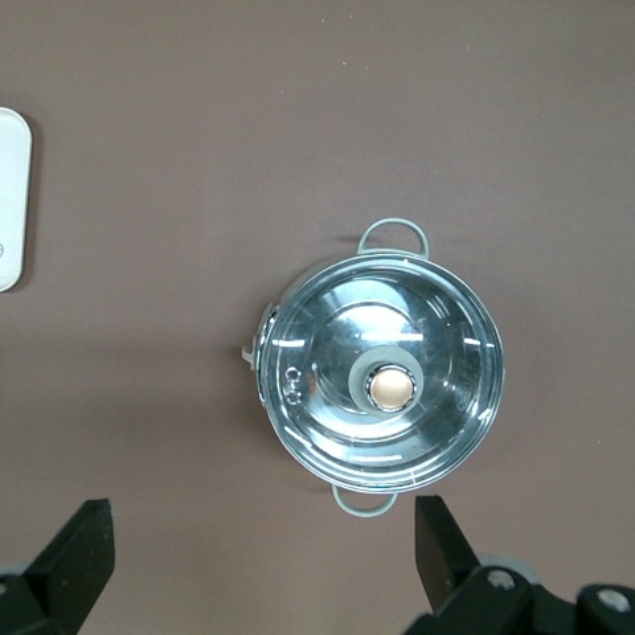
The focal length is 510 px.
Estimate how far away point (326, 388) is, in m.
0.59
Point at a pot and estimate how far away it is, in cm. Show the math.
Pixel: (376, 356)
Endpoints: (306, 273), (453, 468)
Size in pixels = √((453 - 306)² + (468 - 273)²) = 244 px
True size ≈ 24.5 cm
Distance from the camera = focal length · true size / size in pixels = 510 · 24.5 / 244 = 51.2 cm
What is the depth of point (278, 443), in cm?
64.8
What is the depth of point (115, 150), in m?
0.62
